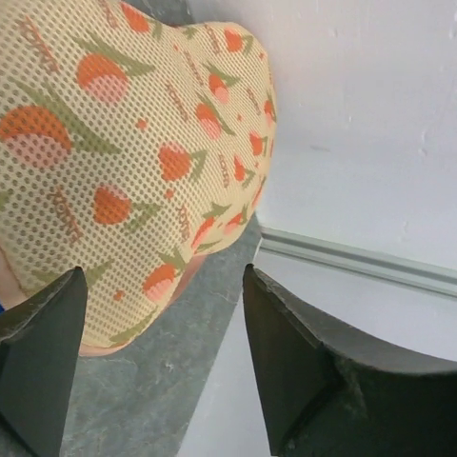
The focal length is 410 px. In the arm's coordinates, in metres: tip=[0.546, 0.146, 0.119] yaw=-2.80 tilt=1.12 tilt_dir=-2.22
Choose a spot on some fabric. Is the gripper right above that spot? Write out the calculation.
Fabric: at (104, 111)
Spot straight below the gripper: (81, 253)
Error right in the image ≈ 0.027 m
Error up in the image ≈ 0.053 m
Image right, in the arm's axes = (cos(yaw), sin(yaw)) = (cos(-2.80), sin(-2.80)) = (-0.942, -0.335)
Image up, in the arm's axes = (-sin(yaw), cos(yaw)) = (0.335, -0.942)
Move = error right × image right + error up × image up = 0.027 × (-0.942, -0.335) + 0.053 × (0.335, -0.942) = (-0.008, -0.059) m
Goal = tip + move = (0.546, 0.146) + (-0.008, -0.059) = (0.538, 0.087) m
Length of the move = √((-0.008)² + (-0.059)²) = 0.060 m
Lined up (within 0.02 m)? 0.060 ≥ 0.02, so no
